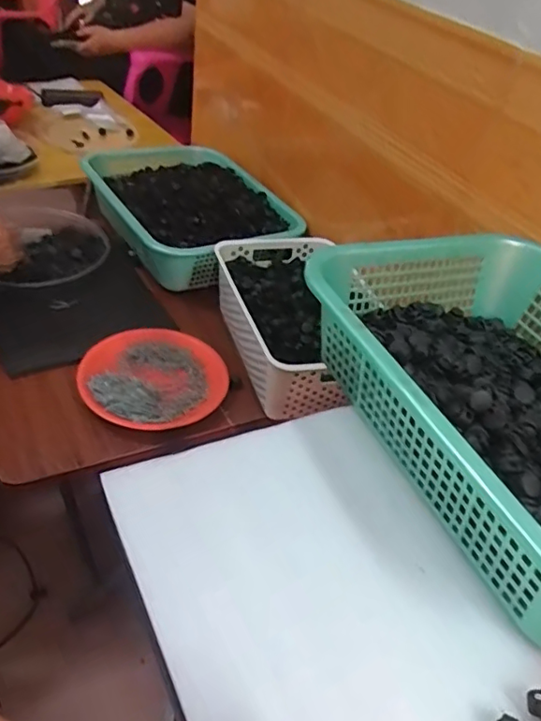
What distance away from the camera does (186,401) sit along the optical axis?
2.601ft

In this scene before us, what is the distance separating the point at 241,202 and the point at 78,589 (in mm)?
762

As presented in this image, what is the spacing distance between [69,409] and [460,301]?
485 millimetres

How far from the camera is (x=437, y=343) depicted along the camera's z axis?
531 mm

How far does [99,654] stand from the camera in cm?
105.5

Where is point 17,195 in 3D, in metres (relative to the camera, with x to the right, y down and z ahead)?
(-0.487, -0.318, 1.148)

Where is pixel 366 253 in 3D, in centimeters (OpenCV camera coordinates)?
(9.2, -10.2, 56.3)

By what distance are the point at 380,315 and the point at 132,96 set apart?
1.825 meters

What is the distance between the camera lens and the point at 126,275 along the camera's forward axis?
945mm

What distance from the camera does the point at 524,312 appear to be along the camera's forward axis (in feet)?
2.079

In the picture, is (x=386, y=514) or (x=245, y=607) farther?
(x=386, y=514)

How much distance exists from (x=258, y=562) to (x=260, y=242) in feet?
2.170

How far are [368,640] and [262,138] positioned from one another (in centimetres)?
135.8

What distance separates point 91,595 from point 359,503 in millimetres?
825

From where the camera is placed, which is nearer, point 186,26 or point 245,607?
point 245,607

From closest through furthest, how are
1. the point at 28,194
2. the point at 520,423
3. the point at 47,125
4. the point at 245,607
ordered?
1. the point at 245,607
2. the point at 520,423
3. the point at 28,194
4. the point at 47,125

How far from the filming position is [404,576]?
402mm

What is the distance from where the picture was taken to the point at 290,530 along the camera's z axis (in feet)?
1.361

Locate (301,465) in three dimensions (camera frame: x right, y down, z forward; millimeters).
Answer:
(24, 80, 447)

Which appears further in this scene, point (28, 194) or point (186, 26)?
point (186, 26)

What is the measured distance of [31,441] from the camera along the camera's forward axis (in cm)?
70.8

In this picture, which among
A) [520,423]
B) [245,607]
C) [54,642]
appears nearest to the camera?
[245,607]

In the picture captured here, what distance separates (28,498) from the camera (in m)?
1.196
